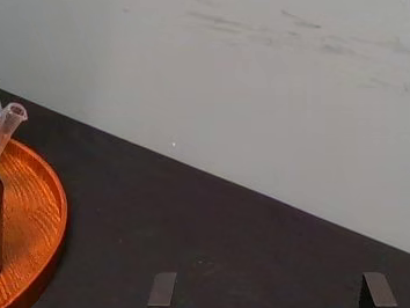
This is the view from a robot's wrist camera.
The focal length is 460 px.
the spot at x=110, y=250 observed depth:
361 mm
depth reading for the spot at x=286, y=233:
429 mm
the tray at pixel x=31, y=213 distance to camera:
383 mm
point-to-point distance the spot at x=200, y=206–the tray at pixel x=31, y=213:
149 mm
